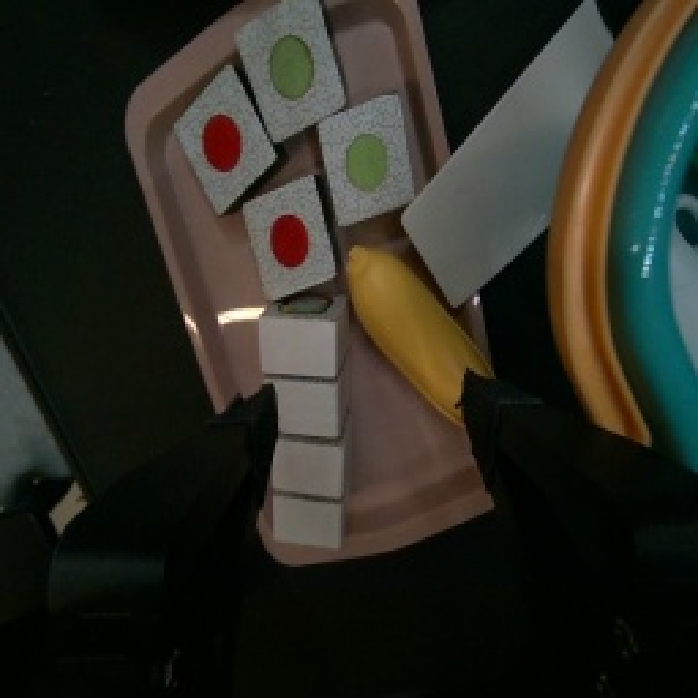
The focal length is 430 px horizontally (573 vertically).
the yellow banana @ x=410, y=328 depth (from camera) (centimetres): 19.4
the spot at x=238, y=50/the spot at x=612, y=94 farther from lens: spot at x=238, y=50
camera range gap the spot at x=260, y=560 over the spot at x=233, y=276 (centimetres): 4.8
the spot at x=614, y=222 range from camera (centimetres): 8.7
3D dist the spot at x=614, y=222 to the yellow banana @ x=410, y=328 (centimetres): 11.1
